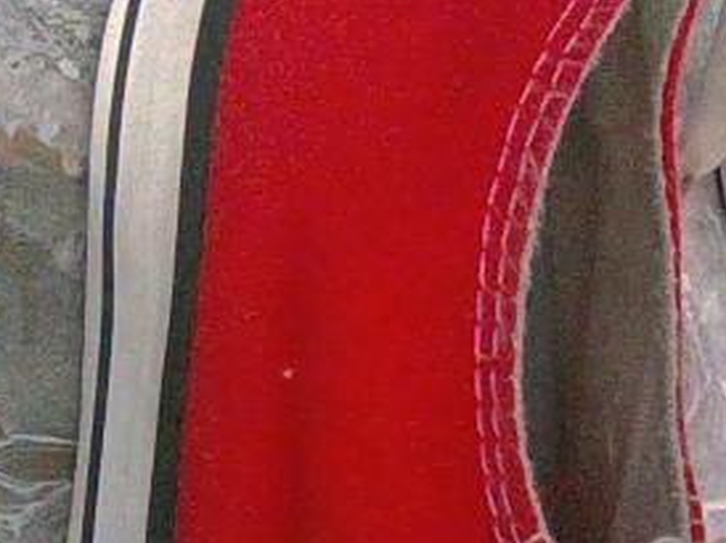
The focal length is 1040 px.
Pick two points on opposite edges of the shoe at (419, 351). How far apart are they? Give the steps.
Real span ≈ 7.3 cm
Edges: (88, 316), (676, 379)
Span in the image = sqrt((676 - 88)^2 + (379 - 316)^2) = 591 px
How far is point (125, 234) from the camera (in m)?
0.12
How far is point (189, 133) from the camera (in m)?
0.12
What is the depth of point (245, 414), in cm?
11.1
